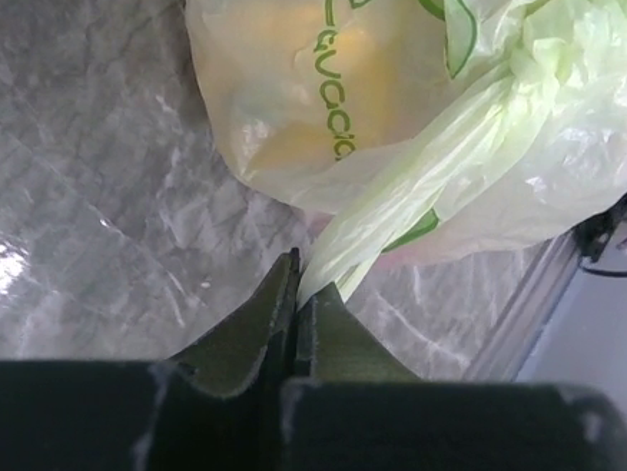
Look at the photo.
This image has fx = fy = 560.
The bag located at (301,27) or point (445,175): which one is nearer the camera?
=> Point (445,175)
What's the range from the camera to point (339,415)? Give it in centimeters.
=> Approx. 3.3 centimeters
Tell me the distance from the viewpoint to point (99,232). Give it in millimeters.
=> Approx. 239 millimeters
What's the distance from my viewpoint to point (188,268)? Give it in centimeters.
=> Approx. 27.1 centimeters
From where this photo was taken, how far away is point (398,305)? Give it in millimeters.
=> Approx. 382 millimeters
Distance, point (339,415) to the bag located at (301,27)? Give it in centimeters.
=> Approx. 16.3 centimeters
